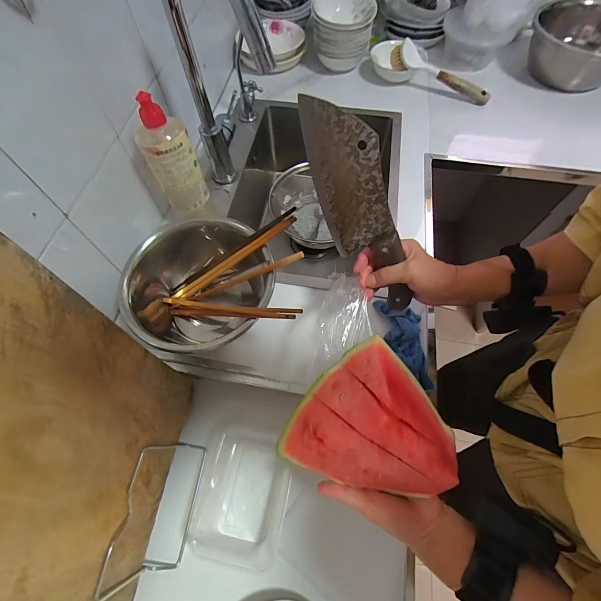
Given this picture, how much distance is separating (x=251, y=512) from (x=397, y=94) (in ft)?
3.293

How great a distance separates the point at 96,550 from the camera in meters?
0.336

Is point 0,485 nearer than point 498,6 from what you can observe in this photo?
Yes

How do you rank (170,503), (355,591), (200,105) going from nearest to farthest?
(355,591)
(170,503)
(200,105)

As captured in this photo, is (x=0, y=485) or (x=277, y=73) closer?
(x=0, y=485)

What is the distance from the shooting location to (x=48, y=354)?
0.240m

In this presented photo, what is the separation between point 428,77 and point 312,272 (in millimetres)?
555

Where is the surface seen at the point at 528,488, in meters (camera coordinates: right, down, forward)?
(0.278, 0.229, 0.384)

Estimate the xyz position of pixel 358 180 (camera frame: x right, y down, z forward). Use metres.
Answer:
(0.062, -0.128, 0.336)

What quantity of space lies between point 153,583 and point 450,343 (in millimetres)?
1311

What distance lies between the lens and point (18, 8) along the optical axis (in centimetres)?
30.3

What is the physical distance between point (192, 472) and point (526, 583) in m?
0.432

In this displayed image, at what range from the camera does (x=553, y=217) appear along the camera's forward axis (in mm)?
946

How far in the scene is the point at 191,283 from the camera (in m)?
0.499

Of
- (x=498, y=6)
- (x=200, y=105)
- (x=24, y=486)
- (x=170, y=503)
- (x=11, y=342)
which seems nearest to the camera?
(x=11, y=342)

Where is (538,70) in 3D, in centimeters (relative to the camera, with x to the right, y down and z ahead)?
(63.9, -61.7, 84.6)

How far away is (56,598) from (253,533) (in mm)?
243

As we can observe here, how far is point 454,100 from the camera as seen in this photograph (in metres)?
0.821

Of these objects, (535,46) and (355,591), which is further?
(535,46)

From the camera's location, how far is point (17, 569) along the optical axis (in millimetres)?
250

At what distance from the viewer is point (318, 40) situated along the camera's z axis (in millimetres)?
783

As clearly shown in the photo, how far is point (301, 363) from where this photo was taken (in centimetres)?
47.2

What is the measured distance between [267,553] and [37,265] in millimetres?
467
